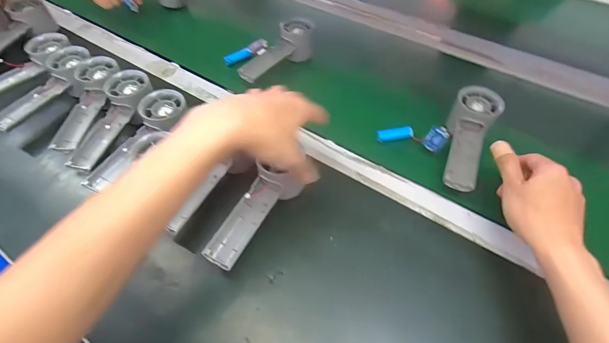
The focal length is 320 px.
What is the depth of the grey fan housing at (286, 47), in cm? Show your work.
Edges: (238, 68), (313, 36)
Physical span ≈ 14.3 cm
Apparent span = sqrt((313 - 238)^2 + (68 - 36)^2) = 82 px
Depth = focal length * physical span / apparent span = 320 * 14.3 / 82 = 55.8 cm
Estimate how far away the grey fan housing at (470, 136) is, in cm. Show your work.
Edges: (485, 87), (448, 187)
Physical span ≈ 14.2 cm
Apparent span = sqrt((485 - 448)^2 + (187 - 87)^2) = 107 px
Depth = focal length * physical span / apparent span = 320 * 14.2 / 107 = 42.5 cm
